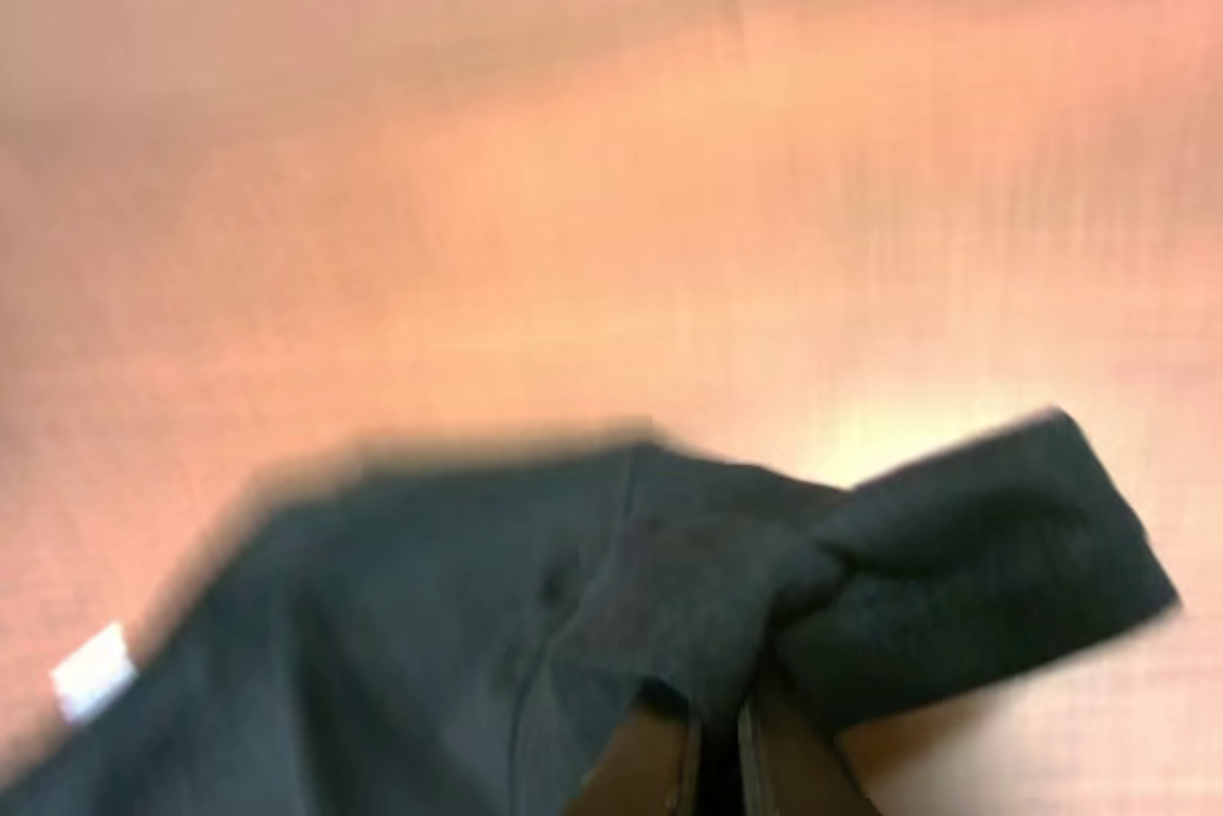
The cloth appears at a camera distance of 9.5in.
The small white label is approximately 1.2in in width.
